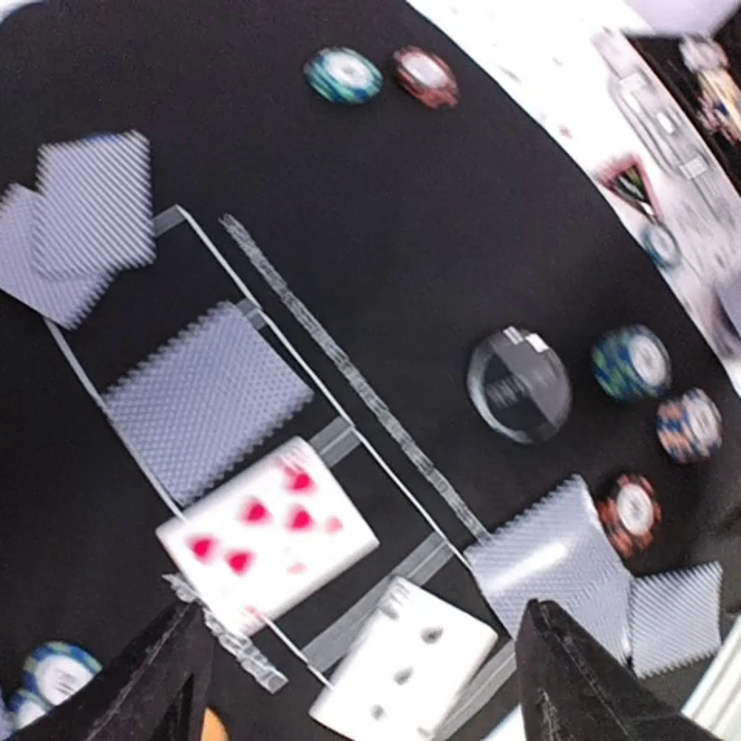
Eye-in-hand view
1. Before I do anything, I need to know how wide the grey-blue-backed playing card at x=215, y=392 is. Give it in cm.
8.3 cm.
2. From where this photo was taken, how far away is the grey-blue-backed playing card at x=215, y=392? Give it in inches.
9.8 in.
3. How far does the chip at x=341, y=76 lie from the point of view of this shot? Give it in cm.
30.6 cm.
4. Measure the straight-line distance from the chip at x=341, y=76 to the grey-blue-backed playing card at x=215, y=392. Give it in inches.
8.5 in.
